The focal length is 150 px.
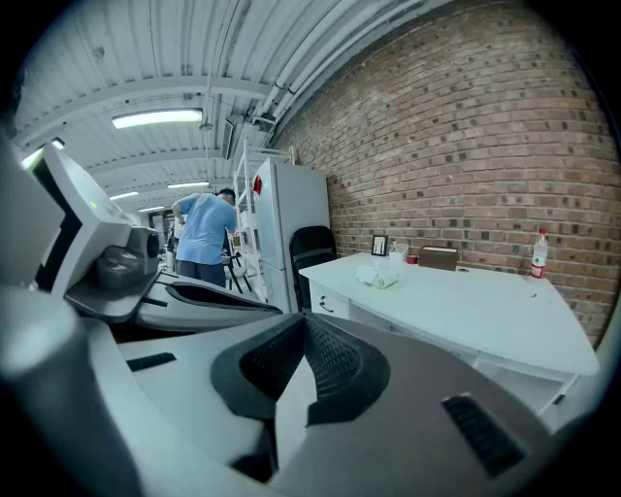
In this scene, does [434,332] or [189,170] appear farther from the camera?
[189,170]

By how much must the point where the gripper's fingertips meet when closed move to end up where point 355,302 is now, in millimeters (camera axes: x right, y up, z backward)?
(176, -156, -385)

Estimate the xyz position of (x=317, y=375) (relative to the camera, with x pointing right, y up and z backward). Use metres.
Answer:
(0.007, -0.096, -0.087)

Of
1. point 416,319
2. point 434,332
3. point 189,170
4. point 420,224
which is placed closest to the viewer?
point 434,332

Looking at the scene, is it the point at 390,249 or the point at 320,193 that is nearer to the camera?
the point at 390,249

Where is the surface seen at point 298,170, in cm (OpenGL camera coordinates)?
(-8.1, 59.3, -110.4)

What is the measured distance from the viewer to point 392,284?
1.798ft

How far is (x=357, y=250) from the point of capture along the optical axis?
120.4 centimetres

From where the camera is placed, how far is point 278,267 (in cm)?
110.5

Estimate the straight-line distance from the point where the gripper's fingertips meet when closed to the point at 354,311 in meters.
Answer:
0.56

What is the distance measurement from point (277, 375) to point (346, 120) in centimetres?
152.9

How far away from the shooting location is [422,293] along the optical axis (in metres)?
0.44

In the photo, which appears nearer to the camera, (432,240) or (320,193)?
(432,240)

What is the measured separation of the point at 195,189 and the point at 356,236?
4.67 meters

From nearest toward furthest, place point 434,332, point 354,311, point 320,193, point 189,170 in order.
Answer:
1. point 434,332
2. point 354,311
3. point 320,193
4. point 189,170

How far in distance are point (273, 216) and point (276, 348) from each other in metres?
1.04

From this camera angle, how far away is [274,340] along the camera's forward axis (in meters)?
0.07

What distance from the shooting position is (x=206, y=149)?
2.31m

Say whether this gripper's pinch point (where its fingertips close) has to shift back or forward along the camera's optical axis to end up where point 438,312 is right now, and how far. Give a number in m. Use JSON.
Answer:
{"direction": "forward", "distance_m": 0.219}

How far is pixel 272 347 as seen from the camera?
2.71 inches

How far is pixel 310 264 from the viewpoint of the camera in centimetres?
116.4

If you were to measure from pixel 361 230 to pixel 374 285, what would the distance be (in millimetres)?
673

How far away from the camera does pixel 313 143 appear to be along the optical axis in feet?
4.70

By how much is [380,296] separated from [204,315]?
54.4 cm

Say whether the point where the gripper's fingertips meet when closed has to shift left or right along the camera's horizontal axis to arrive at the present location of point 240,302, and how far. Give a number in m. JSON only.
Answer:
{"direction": "left", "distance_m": 0.045}

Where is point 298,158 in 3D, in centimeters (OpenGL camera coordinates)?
(-12.9, 109.4, -172.0)

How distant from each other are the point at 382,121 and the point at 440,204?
0.69 m
